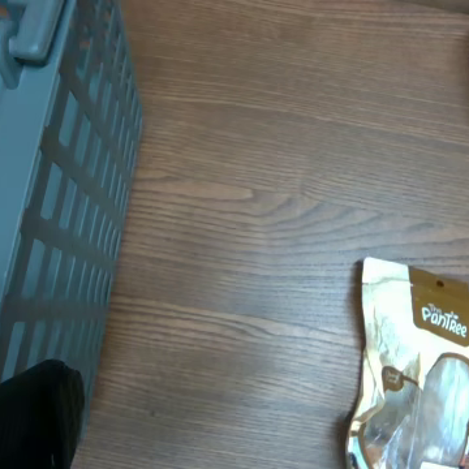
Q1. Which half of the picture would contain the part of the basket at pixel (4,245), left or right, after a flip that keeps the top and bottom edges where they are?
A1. right

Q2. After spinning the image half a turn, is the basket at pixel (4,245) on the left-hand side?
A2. no

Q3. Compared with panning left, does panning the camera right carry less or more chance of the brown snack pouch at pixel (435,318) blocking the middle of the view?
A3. more

